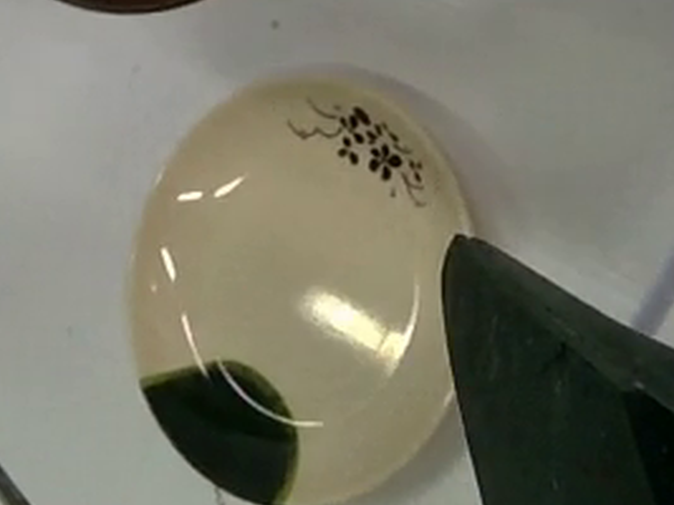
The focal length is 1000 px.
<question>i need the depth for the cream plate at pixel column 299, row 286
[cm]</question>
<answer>37.1 centimetres</answer>
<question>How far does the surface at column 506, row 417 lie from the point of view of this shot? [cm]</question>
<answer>12.5 centimetres</answer>
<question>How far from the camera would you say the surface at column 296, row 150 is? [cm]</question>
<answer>37.6 centimetres</answer>
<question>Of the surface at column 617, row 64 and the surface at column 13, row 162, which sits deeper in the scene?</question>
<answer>The surface at column 13, row 162</answer>
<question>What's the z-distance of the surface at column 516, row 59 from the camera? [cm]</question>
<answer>33.2 centimetres</answer>
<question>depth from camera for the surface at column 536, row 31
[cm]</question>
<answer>32.9 centimetres</answer>
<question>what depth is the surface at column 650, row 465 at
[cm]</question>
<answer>8.6 centimetres</answer>
